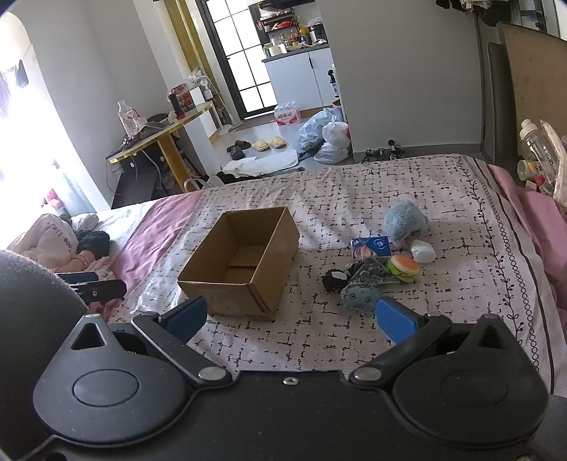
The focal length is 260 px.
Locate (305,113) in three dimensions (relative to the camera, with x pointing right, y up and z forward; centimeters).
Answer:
(16.3, 133.6, 269.5)

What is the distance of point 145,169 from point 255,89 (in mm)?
2244

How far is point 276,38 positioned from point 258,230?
296.9 cm

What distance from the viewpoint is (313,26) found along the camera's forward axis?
2234 millimetres

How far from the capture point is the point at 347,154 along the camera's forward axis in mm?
1741

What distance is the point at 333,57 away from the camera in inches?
50.98

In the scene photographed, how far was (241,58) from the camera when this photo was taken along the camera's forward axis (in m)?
2.800

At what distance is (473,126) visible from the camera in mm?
1335

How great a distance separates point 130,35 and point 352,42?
5.136 ft

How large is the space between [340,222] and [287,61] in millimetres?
2497

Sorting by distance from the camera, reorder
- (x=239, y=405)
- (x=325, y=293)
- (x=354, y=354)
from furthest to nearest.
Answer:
(x=325, y=293)
(x=354, y=354)
(x=239, y=405)

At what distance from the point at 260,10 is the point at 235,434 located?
3520 millimetres

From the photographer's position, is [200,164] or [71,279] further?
[200,164]

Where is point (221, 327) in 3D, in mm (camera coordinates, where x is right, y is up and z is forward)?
(-128, -170, 458)

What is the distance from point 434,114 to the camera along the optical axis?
54.19 inches

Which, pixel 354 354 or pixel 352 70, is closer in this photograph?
pixel 354 354

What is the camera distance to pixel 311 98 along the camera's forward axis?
2598mm

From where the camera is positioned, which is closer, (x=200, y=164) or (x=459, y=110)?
(x=459, y=110)

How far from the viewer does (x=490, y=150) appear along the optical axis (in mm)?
1277

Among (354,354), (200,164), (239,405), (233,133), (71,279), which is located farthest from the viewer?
(233,133)

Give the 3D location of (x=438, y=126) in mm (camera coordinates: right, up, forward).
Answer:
(958, 705, 1423)

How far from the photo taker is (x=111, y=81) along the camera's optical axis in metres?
1.456

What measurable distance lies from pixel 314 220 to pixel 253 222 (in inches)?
5.94
